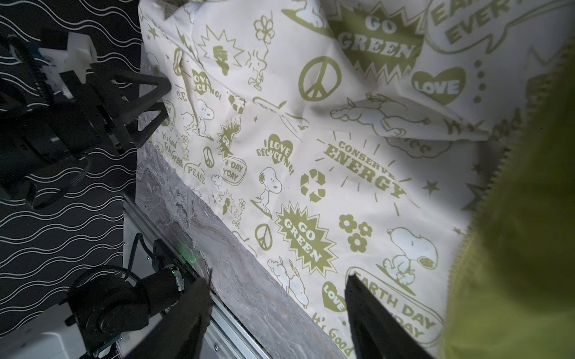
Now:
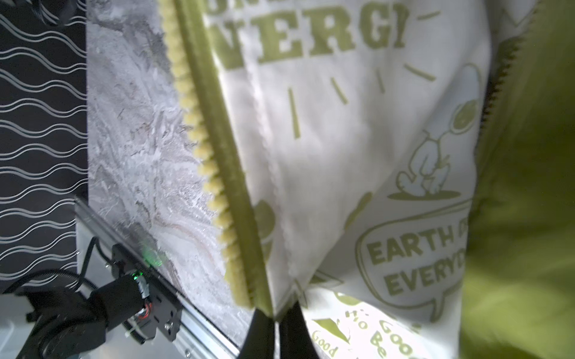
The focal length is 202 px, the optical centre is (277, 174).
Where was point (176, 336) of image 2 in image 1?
[206, 330]
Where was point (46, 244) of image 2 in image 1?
[100, 235]
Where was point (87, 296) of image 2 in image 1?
[133, 285]
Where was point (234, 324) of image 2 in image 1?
[261, 326]
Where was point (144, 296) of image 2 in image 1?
[180, 289]
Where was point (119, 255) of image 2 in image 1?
[159, 250]
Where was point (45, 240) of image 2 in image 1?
[99, 230]
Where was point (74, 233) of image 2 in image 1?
[121, 227]
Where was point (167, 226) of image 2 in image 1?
[203, 228]
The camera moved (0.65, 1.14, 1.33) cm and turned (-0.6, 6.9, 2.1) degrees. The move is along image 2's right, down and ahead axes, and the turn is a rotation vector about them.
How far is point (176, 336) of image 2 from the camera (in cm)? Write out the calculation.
Same point in image 1: (206, 330)
Lens distortion: small, but non-square pixels can throw off triangulation
Estimated depth ≈ 32.5 cm
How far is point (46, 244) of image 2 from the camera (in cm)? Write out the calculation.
Same point in image 1: (100, 235)
Lens distortion: small
With the camera's turn undone = (100, 235) rotated by (0.6, -6.9, -2.1) degrees = (55, 248)
Shift in x = 55 - 46 = 9 px, too small to triangulate
Estimated depth ≈ 46.0 cm
